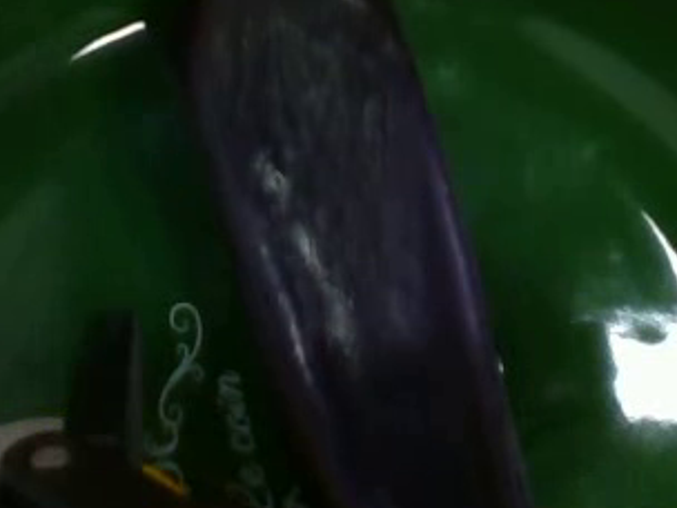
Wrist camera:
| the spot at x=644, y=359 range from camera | 0.247 meters. |
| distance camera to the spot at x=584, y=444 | 0.246 meters. |
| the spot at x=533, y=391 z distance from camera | 0.245 meters. |
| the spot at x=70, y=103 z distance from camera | 0.231 meters. |
